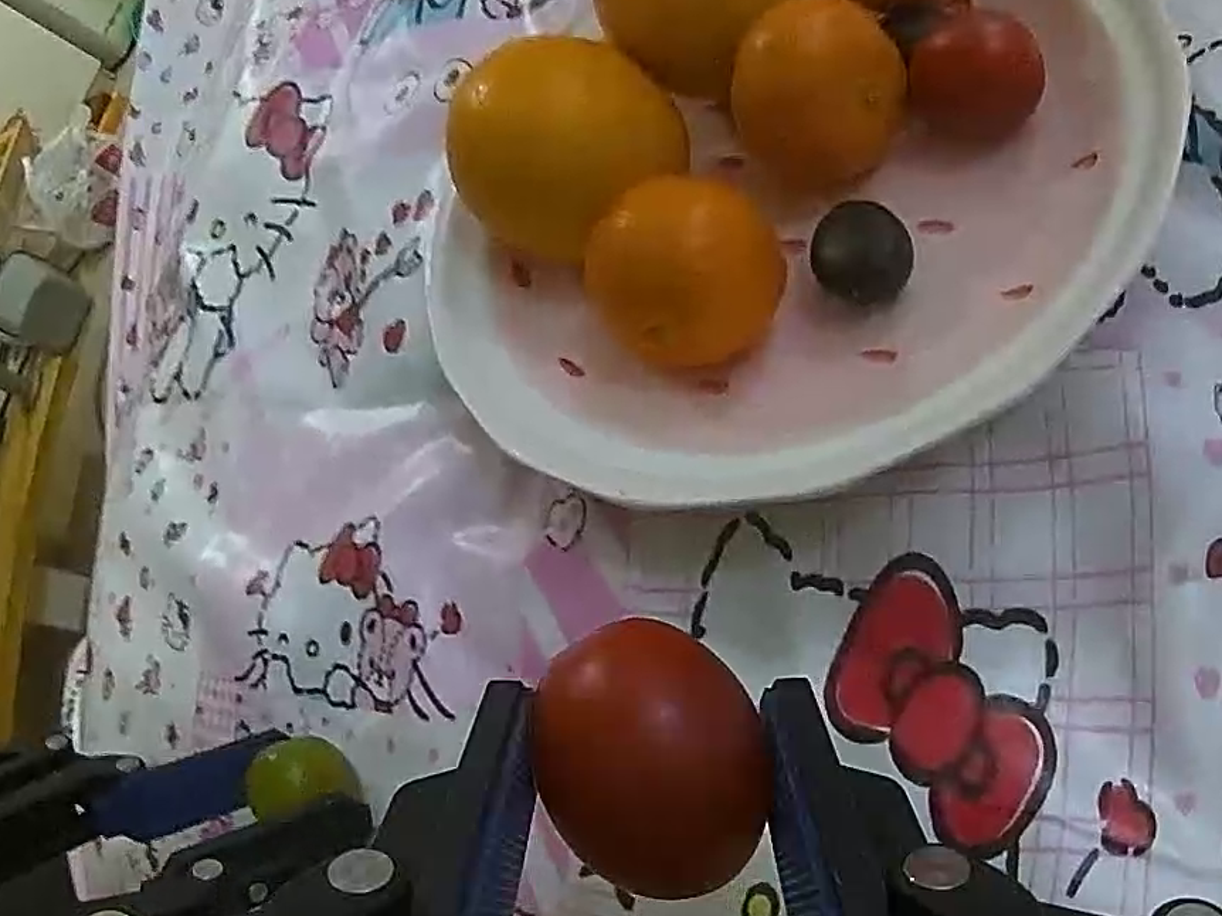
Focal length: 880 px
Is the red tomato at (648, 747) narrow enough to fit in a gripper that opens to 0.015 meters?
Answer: No
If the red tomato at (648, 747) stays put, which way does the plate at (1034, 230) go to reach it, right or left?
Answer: Left
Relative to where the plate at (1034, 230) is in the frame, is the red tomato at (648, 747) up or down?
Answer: Down
